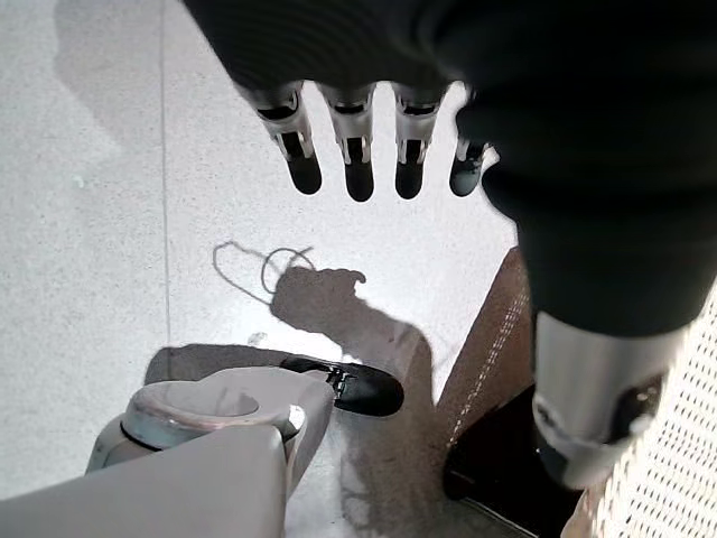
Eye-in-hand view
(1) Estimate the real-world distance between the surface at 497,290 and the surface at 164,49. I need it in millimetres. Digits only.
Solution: 636
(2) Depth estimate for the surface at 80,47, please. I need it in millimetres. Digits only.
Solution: 512
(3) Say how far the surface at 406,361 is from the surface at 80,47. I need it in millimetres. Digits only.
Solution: 674
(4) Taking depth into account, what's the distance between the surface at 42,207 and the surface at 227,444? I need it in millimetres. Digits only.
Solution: 534
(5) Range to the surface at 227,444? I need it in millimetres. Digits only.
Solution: 172
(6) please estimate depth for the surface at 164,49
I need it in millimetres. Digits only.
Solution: 531
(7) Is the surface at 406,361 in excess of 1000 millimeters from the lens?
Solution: nope
